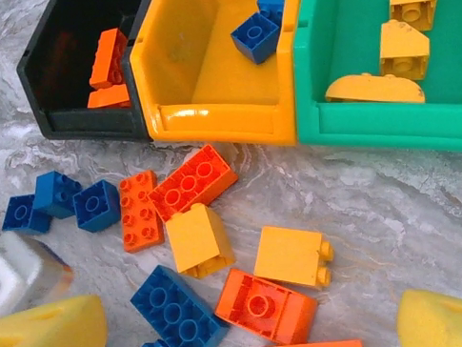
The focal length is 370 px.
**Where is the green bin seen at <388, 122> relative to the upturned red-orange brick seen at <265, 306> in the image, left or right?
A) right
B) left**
A)

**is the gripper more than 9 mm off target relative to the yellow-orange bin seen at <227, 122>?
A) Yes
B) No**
A)

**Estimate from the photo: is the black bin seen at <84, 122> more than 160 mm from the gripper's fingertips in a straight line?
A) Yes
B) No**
A)

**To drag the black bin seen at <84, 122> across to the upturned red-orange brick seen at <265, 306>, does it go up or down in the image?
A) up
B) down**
B)

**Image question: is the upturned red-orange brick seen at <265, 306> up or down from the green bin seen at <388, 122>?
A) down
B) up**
A)

